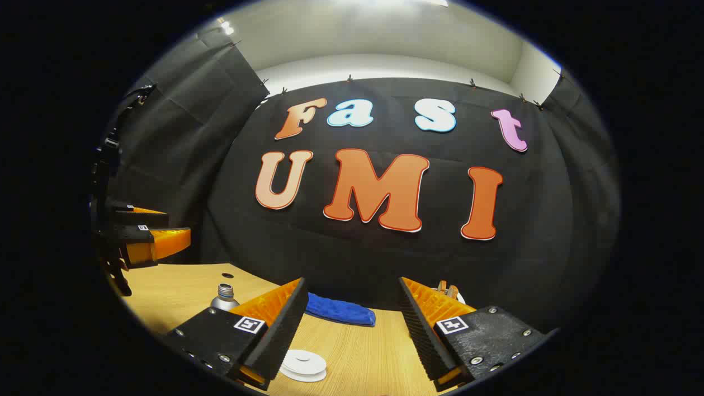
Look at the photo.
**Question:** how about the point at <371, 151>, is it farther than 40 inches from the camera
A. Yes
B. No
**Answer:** B

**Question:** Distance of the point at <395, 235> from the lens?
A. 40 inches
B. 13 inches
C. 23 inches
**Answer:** C

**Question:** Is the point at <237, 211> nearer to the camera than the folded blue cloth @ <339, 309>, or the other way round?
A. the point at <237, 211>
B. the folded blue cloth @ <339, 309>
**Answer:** B

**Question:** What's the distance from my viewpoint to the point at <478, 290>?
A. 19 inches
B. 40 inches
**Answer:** A

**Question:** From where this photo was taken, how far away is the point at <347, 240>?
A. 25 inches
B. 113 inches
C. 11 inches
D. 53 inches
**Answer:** A

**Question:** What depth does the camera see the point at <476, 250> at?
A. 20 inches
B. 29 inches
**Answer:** A

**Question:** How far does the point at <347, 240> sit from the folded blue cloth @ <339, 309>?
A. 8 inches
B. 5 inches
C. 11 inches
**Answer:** C

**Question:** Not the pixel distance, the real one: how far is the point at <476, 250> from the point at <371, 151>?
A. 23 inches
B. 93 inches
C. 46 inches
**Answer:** A

